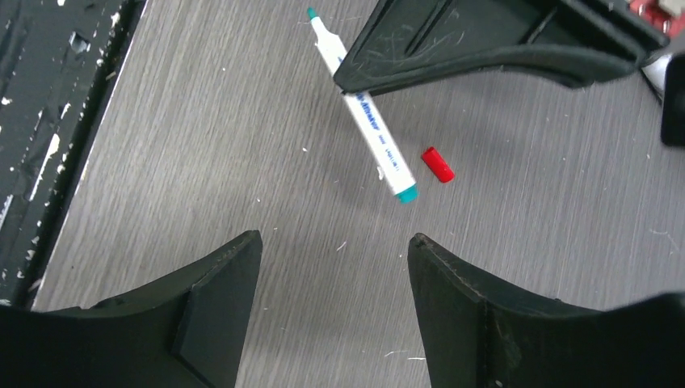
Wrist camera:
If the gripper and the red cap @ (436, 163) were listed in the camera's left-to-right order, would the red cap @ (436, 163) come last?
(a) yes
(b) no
a
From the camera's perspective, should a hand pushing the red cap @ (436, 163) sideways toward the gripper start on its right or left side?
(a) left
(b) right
b
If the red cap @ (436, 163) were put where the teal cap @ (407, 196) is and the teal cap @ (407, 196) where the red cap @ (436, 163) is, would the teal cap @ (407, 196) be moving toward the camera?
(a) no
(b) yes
a
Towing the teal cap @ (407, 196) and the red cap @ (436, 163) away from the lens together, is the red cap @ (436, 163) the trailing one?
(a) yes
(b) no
b
